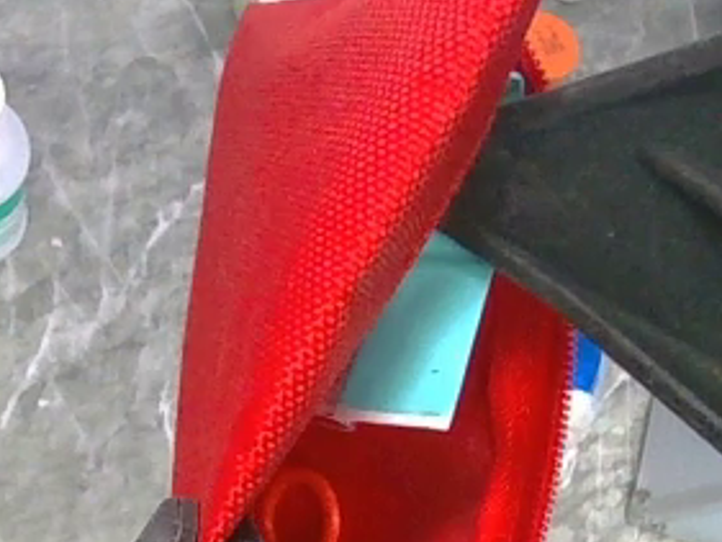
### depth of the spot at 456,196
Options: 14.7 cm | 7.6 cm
14.7 cm

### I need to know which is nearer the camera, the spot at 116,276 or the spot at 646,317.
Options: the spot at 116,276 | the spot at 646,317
the spot at 646,317

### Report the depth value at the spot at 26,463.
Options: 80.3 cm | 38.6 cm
38.6 cm

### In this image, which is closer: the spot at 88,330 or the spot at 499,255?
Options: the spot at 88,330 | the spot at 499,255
the spot at 499,255

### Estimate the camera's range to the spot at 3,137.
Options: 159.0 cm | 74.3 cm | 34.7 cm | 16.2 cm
34.7 cm

